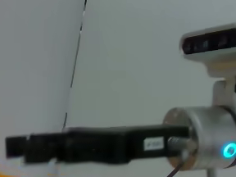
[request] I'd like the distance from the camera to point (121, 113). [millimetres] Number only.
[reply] 909
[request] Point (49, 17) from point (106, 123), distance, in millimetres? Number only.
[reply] 223
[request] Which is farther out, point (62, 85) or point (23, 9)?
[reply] point (62, 85)
